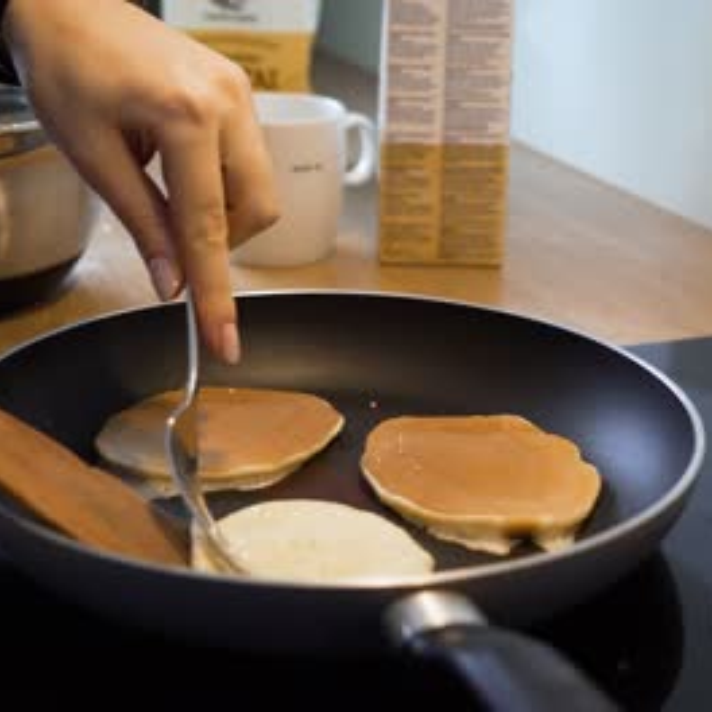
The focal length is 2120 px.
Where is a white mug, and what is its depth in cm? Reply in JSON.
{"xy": [308, 176], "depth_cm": 127.0}
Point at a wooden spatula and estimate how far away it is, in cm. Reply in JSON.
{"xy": [25, 462], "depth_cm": 89.5}
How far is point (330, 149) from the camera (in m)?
1.27
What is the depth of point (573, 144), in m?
1.46
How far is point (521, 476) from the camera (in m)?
0.96
